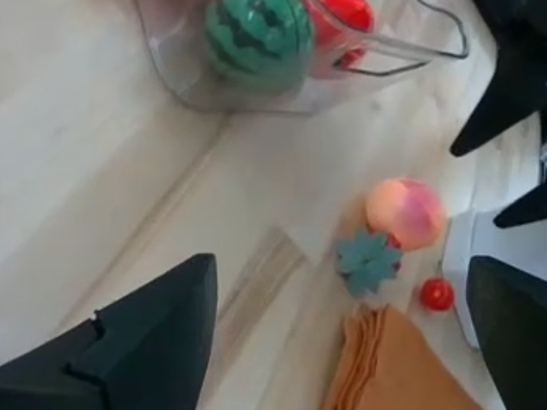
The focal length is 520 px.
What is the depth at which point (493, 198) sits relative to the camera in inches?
17.97

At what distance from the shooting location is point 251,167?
26.3cm

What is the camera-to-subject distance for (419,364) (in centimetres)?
30.2

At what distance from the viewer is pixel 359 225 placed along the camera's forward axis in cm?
31.5

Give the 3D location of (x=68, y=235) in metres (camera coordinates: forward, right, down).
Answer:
(0.195, -0.076, 0.011)

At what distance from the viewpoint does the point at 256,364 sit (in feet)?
0.795

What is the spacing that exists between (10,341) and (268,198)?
0.441 ft

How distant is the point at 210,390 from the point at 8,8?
0.172 meters

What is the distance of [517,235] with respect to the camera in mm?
389

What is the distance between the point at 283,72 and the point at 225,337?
0.444 feet

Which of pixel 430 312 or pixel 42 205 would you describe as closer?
pixel 42 205

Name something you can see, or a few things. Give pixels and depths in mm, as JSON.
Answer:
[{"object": "striped green melon", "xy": [257, 34], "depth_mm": 248}]

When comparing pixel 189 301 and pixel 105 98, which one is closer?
pixel 189 301

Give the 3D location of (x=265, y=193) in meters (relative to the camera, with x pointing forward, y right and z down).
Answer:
(0.266, -0.004, -0.006)

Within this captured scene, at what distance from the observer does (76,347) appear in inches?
2.66

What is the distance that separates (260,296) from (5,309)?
113 millimetres

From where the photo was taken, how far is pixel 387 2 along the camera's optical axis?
1.298 feet

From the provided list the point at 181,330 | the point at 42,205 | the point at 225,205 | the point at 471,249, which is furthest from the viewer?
the point at 471,249
